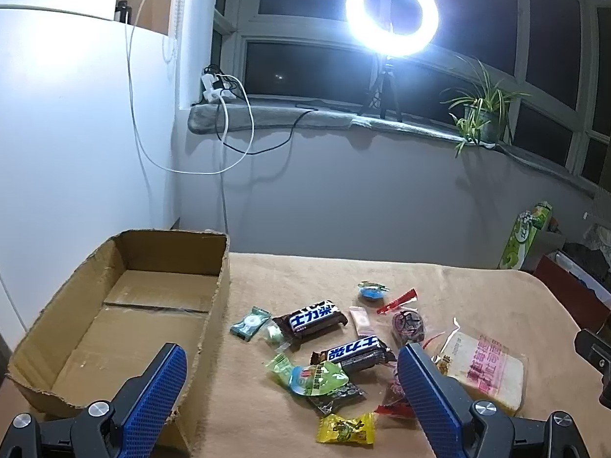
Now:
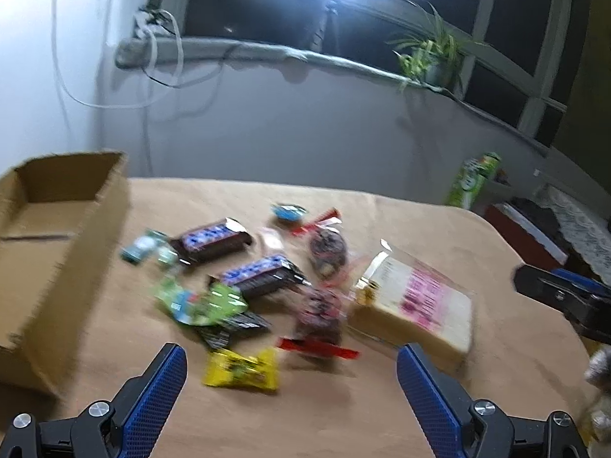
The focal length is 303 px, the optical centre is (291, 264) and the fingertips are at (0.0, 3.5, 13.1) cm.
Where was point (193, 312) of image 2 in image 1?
[305, 385]
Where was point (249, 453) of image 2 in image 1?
out of view
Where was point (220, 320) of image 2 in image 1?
[329, 391]
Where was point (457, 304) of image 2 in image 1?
[511, 369]
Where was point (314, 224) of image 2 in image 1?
[396, 304]
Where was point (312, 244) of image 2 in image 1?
[395, 322]
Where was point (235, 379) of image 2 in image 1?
[341, 437]
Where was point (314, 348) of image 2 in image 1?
[401, 411]
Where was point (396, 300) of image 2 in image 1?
[464, 370]
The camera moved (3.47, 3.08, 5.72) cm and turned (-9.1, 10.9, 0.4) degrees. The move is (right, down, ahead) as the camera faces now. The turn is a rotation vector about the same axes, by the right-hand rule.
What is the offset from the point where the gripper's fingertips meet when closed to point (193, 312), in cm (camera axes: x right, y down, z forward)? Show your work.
In image 1: (305, 385)
Lens distortion: too large to triangulate
Depth: about 20.3 cm
Right of the camera: about -6.9 cm
Down from the camera: about 3.3 cm
Offset = (right, down, depth) - fingertips = (-6.9, 3.3, 20.3) - (0.0, 3.5, 13.1) = (-6.9, -0.2, 7.2) cm
Between the fingers? no
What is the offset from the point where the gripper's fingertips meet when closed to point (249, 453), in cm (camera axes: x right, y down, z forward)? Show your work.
In image 1: out of view, so can't triangulate
Depth: about 15.0 cm
Right of the camera: about -2.4 cm
Down from the camera: about 11.0 cm
Offset = (right, down, depth) - fingertips = (-2.4, 11.0, 15.0) - (0.0, 3.5, 13.1) = (-2.4, 7.5, 1.9) cm
Between the fingers? no
